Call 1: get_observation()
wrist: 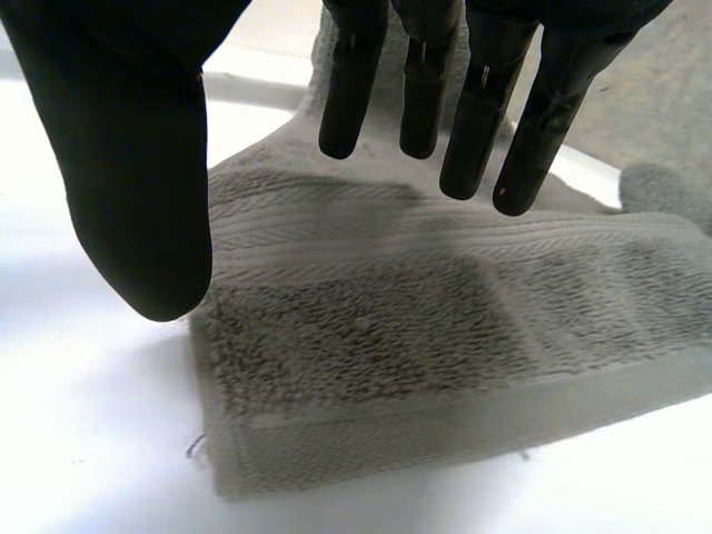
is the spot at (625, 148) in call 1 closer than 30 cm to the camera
Nope
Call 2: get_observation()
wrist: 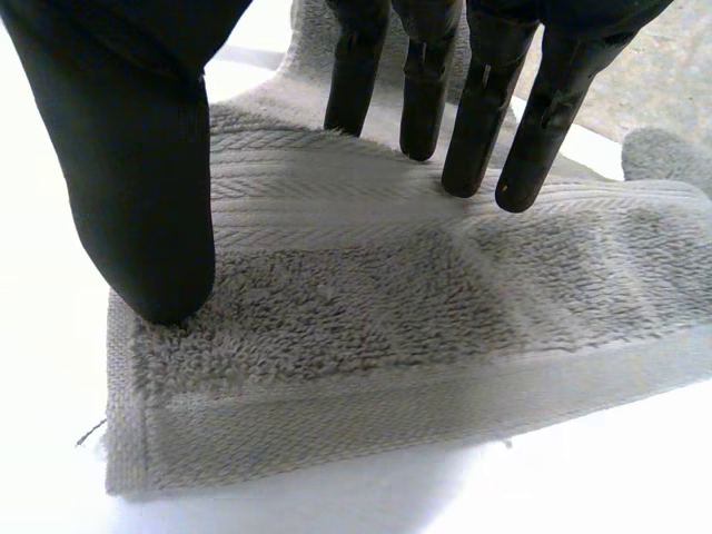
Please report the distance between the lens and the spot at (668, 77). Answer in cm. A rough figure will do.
It's about 60 cm away.
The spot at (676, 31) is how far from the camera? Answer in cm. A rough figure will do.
I'd say 59 cm.
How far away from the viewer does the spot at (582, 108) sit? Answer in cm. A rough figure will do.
About 70 cm.
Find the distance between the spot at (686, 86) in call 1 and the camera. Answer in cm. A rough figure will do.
Estimated at 61 cm.
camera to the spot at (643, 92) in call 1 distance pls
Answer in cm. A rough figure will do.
The depth is 65 cm.
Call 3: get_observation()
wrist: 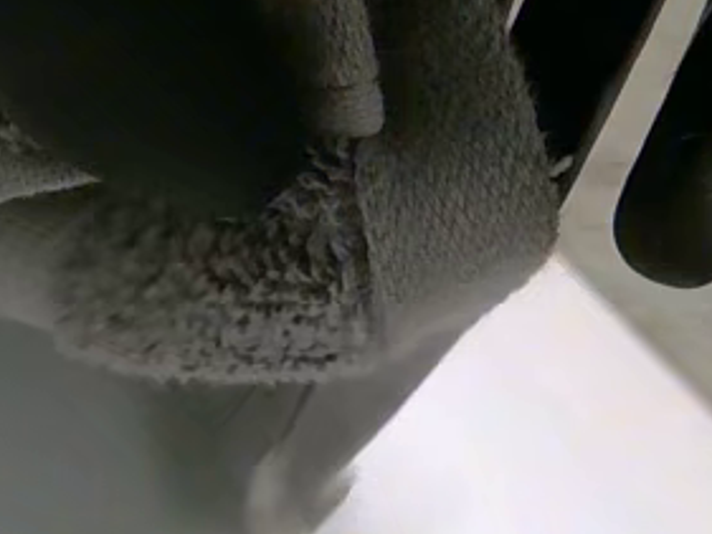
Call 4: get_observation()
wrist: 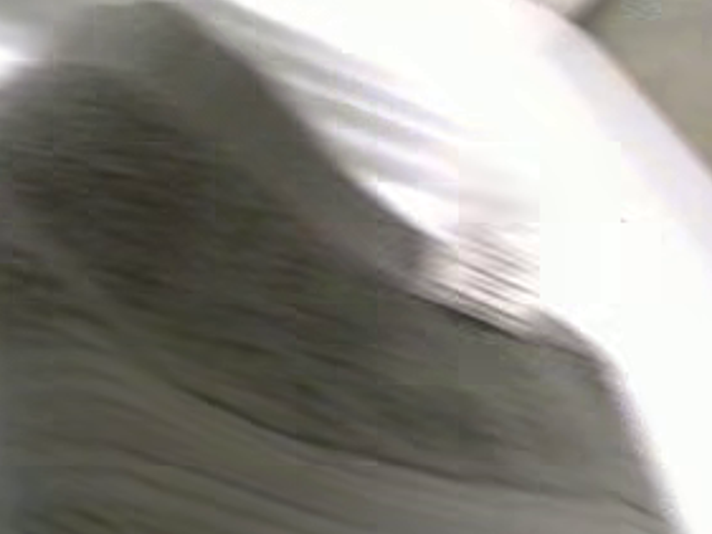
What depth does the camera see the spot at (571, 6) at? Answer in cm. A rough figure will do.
Roughly 86 cm from the viewpoint.
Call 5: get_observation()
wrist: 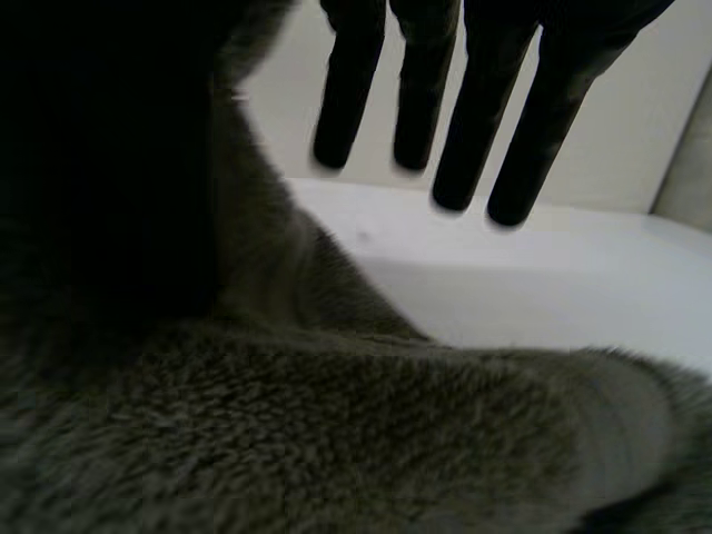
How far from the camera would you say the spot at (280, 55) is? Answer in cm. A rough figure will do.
58 cm, roughly.
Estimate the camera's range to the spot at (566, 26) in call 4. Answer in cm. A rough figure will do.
84 cm.
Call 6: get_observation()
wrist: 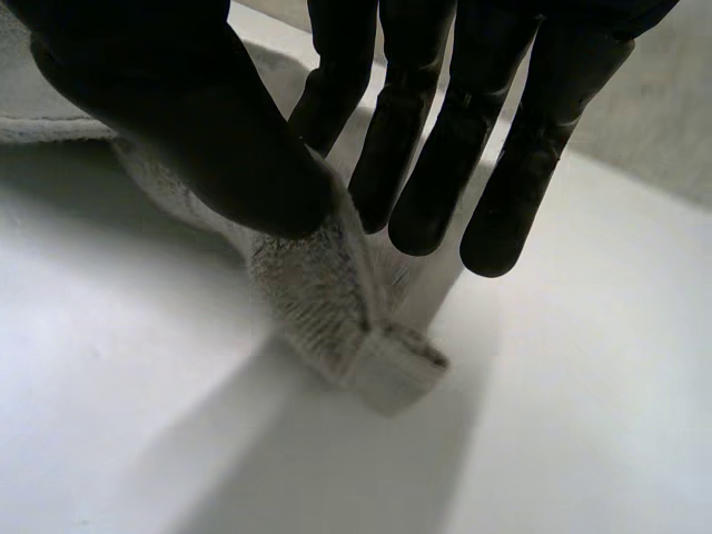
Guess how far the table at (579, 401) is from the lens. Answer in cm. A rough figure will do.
Depth: 21 cm.
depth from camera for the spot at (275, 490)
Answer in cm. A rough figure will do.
Somewhere near 14 cm.
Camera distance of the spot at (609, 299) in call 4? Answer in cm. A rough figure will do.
Estimated at 45 cm.
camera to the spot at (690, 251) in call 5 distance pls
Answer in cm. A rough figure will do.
Roughly 52 cm.
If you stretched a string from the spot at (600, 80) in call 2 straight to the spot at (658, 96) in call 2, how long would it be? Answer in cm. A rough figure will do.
Estimated: 9 cm.
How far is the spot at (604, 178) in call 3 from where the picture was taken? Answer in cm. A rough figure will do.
Estimated at 71 cm.
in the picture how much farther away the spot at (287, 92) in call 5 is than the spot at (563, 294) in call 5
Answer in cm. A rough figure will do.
It's 27 cm deeper.
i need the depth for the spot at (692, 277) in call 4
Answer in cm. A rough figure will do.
Roughly 54 cm.
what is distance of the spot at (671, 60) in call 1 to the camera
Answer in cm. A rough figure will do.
62 cm from the camera.
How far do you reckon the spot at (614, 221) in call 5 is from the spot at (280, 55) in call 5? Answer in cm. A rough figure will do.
I get 53 cm.
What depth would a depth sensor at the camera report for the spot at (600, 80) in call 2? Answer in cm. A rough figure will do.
The spot at (600, 80) in call 2 sits about 67 cm away.
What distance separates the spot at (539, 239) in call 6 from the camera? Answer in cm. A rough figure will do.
Somewhere near 34 cm.
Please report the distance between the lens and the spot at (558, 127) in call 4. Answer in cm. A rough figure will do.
60 cm from the camera.
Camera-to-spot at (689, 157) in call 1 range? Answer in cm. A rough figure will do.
Somewhere near 62 cm.
